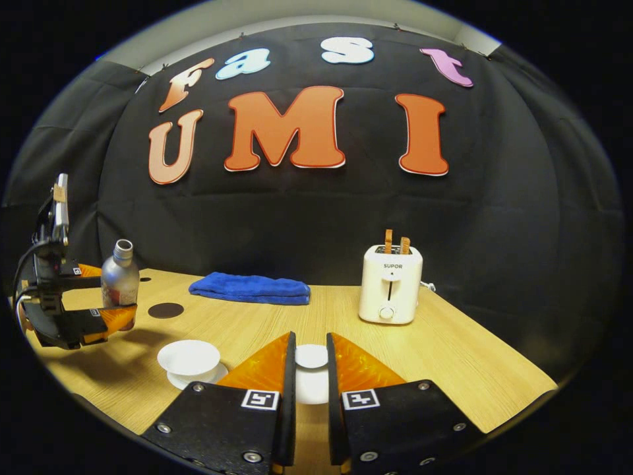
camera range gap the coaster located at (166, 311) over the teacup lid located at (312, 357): 30.4 cm
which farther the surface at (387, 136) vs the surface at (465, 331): the surface at (387, 136)
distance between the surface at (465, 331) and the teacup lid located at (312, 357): 39.7 cm
